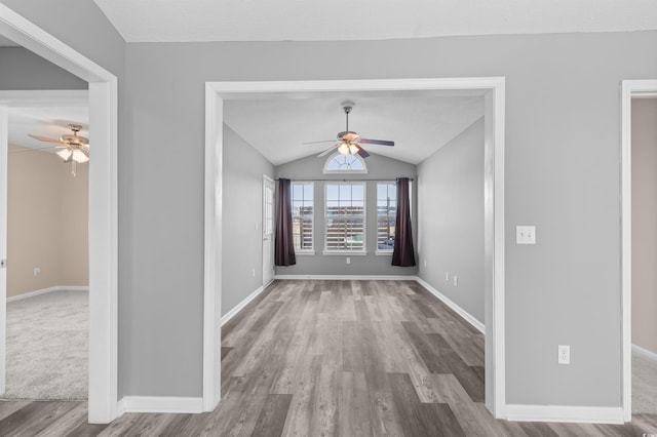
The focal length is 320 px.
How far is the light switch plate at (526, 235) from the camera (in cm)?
204.7
